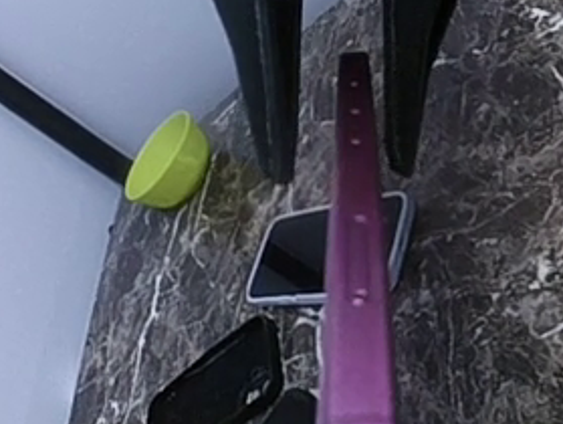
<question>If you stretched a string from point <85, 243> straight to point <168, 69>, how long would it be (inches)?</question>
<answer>10.0 inches</answer>
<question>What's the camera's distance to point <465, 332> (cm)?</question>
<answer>36.4 centimetres</answer>
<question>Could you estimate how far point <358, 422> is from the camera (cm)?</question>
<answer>6.3 centimetres</answer>
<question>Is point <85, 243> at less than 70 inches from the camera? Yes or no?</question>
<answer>Yes</answer>
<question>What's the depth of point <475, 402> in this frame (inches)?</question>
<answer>13.1 inches</answer>
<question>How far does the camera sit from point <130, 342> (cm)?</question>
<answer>68.0 centimetres</answer>
